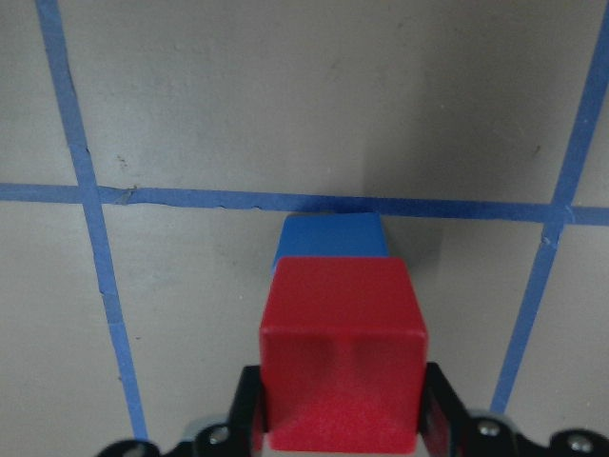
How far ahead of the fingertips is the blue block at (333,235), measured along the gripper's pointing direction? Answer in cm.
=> 4.8
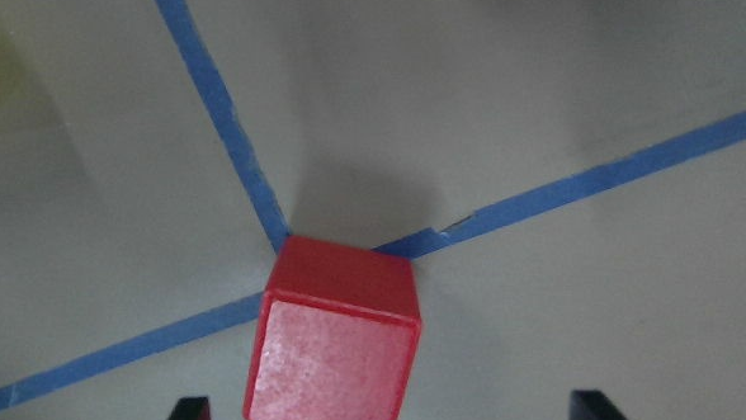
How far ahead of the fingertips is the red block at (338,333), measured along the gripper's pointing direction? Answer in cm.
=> 2.1
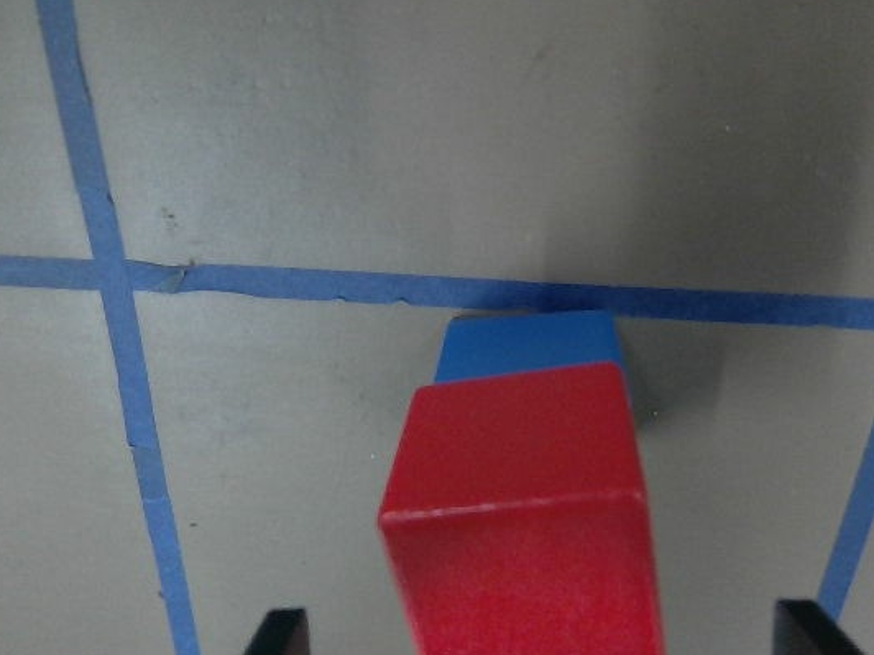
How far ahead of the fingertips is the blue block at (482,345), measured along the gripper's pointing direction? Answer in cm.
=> 5.3
